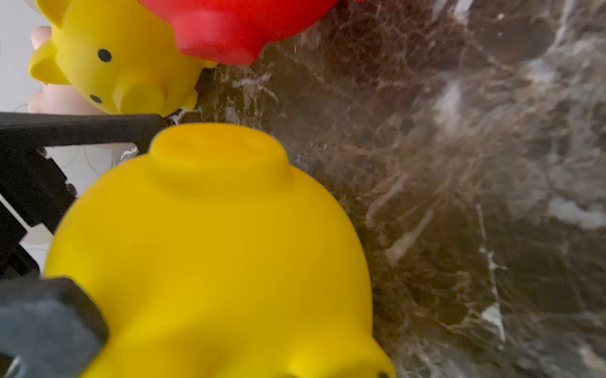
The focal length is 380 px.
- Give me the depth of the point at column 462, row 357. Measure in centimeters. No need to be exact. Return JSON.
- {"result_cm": 11}
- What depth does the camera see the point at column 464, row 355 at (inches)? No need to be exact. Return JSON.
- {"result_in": 4}
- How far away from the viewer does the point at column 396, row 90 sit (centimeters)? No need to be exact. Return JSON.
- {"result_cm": 14}
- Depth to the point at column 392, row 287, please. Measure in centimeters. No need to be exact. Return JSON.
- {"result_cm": 13}
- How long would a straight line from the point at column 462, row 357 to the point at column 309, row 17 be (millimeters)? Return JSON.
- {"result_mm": 115}
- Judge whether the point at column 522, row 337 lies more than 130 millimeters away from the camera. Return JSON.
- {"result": false}
